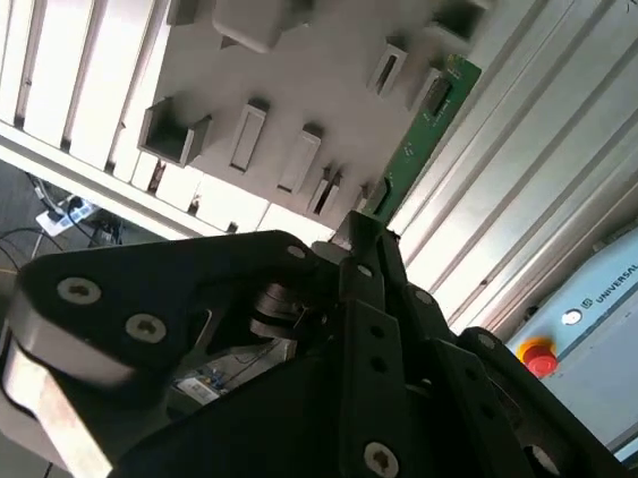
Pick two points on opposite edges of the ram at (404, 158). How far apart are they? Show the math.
Real span ≈ 6.2 cm
Opposite edges: (371, 213), (465, 60)
Span in pixels = √((465 − 371)² + (213 − 60)²) = 180 px
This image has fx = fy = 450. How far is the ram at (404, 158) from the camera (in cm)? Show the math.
Distance from the camera = focal length × real span / span in pixels = 450 × 6.2 / 180 = 15.5 cm
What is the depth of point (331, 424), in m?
0.074
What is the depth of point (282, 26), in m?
0.206
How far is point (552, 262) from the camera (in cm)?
42.6
